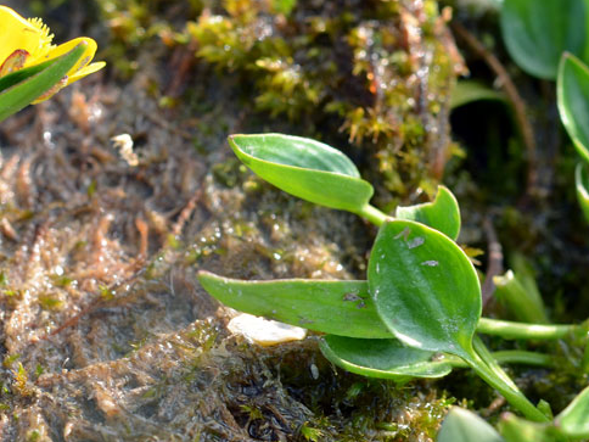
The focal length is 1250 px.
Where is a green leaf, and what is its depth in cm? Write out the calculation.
Location: (304, 303)
Endpoints: (200, 281), (382, 320)
Size in the image = sqrt((382 - 200)^2 + (320 - 281)^2) = 186 px
True size ≈ 1.7 cm
Depth = focal length * true size / size in the image = 1250 * 1.7 / 186 = 11.4 cm
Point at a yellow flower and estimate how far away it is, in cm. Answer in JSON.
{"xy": [20, 46], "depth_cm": 11.0}
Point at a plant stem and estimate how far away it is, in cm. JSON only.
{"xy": [554, 330], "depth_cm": 12.2}
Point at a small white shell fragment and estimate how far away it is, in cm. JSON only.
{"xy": [264, 330], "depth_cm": 12.0}
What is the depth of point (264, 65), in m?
0.139
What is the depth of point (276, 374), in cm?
12.0
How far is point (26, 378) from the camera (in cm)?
11.9
